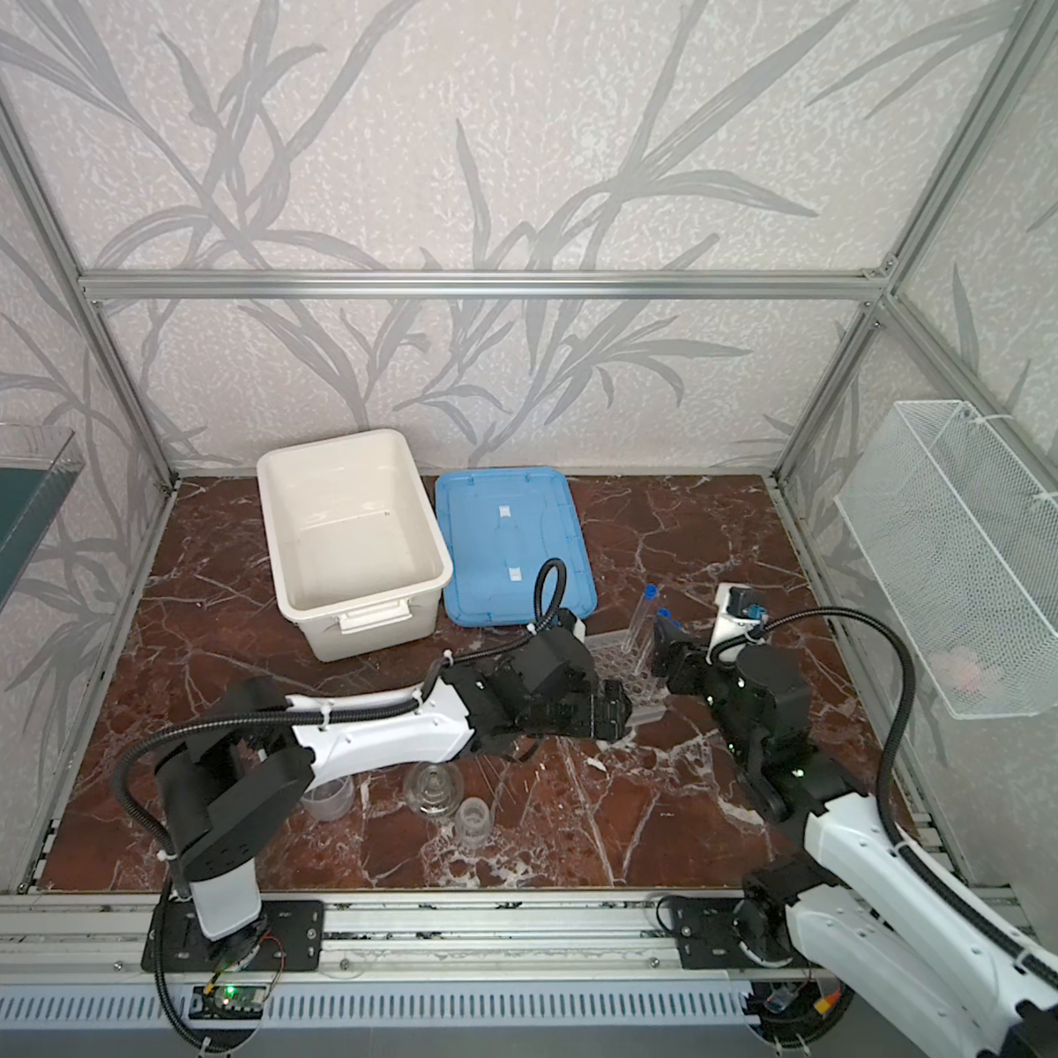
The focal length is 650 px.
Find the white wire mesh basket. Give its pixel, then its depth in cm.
(1003, 597), 64.5 cm
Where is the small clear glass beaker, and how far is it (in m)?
(474, 830), 0.822 m
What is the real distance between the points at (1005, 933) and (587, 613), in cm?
61.8
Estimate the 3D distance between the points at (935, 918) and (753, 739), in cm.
17.8
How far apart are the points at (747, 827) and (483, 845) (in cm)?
34.2
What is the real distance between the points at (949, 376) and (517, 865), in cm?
83.3
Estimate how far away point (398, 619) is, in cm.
86.7
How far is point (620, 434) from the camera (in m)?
1.22
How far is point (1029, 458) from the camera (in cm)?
74.1
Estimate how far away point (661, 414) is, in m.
1.19
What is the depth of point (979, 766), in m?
0.83
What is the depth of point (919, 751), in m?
0.94
